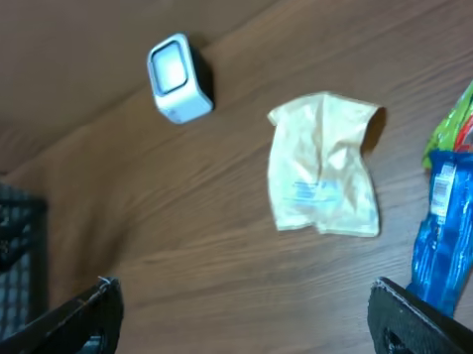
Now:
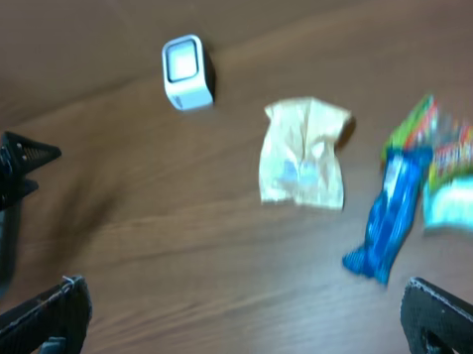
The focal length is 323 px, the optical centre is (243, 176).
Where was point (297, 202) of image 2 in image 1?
[321, 230]
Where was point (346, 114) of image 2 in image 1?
[370, 109]
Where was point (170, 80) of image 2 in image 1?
[161, 93]
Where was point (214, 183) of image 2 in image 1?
[224, 209]
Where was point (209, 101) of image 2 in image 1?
[208, 109]
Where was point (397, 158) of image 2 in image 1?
[446, 168]
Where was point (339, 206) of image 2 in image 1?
[374, 232]
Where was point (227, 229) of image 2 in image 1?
[243, 264]
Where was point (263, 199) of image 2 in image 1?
[279, 227]
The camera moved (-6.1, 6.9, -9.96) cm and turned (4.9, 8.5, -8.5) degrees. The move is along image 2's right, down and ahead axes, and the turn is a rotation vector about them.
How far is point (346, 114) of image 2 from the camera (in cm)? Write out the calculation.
Match in image 1: (370, 109)
Lens distortion: small
With the camera's turn undone = (370, 109) rotated by (-4.9, -8.5, 8.5) degrees = (322, 155)
Disparity in y = 155 - 114 = 41 px
Pixels from centre = 155 - 176 = -21 px
Depth = (focal length × move down - pixels from centre × move ahead) / disparity = (323 × 6.9 - (-21) × (-9.96)) / 41 = (2228.7 - 209.16) / 41 = 2019.54 / 41 = 49.3 cm
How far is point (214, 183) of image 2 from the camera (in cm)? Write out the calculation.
Match in image 1: (224, 209)
Lens distortion: small
With the camera's turn undone = (224, 209) rotated by (-4.9, -8.5, 8.5) degrees = (168, 231)
Disparity in y = 231 - 183 = 48 px
Pixels from centre = 231 - 176 = 55 px
Depth = (focal length × move down - pixels from centre × move ahead) / disparity = (323 × 6.9 - 55 × (-9.96)) / 48 = (2228.7 - (-547.8)) / 48 = 2776.5 / 48 = 57.8 cm
